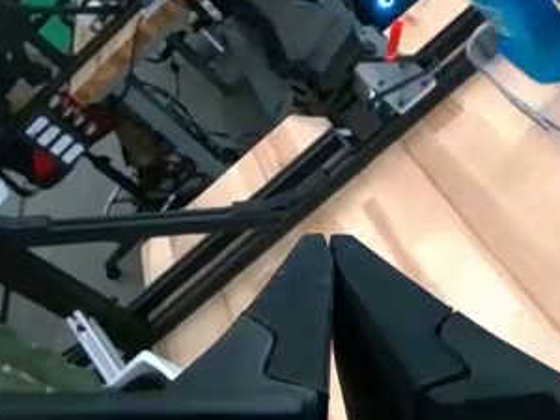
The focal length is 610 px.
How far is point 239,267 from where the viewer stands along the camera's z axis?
0.70 meters

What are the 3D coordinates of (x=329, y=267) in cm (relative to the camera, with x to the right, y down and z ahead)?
(0.7, 0.8, 9.0)

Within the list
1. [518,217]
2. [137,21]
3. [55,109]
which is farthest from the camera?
[55,109]

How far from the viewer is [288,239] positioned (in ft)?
2.21

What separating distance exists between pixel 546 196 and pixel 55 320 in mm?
508

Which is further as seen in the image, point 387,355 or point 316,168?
point 316,168

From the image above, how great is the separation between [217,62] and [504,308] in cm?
252.9

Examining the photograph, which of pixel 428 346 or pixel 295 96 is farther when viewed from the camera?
pixel 295 96

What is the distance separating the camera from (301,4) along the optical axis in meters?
0.56

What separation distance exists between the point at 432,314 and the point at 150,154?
2.19 m

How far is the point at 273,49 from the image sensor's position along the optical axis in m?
0.57

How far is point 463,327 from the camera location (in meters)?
0.07

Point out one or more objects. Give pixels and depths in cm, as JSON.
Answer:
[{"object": "wooden tabletop", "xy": [529, 226], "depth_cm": 48.7}]

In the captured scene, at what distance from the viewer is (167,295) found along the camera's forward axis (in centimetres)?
74.2

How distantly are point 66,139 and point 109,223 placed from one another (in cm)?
125.7

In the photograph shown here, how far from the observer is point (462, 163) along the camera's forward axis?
570 millimetres

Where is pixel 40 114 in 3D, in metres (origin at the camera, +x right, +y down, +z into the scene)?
(-0.681, -0.272, 1.708)

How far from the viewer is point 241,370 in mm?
62
